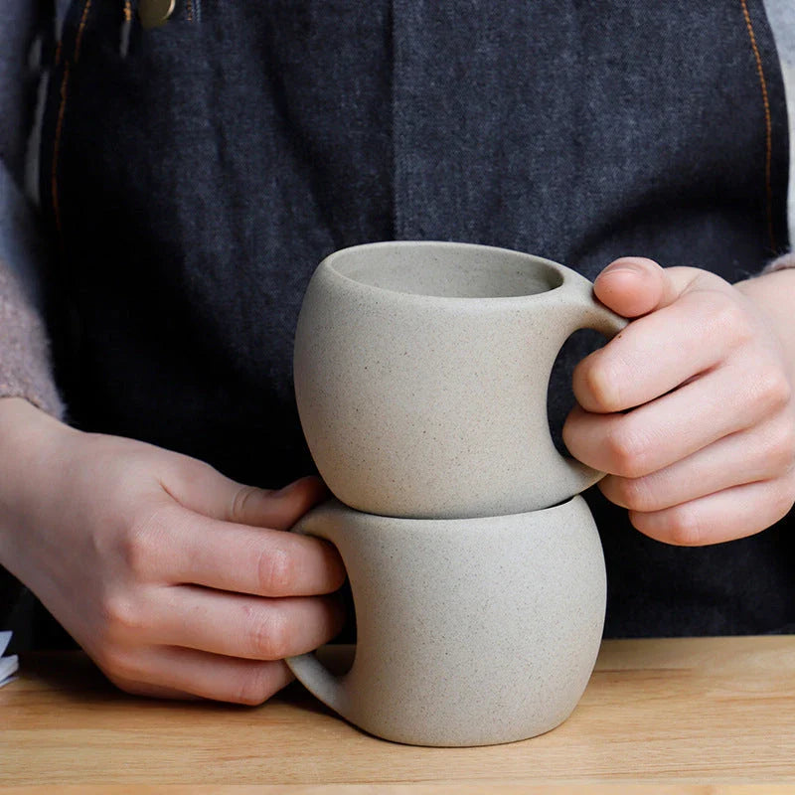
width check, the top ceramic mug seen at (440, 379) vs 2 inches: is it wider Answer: Yes
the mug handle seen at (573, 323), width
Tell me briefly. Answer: My estimate is 1.0 inches.
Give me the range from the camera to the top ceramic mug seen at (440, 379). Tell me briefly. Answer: Close to 21.8 inches.
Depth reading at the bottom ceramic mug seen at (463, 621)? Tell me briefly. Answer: Estimated at 22.6 inches.
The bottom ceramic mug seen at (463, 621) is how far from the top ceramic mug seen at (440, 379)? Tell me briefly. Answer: They're about 3.4 inches apart.
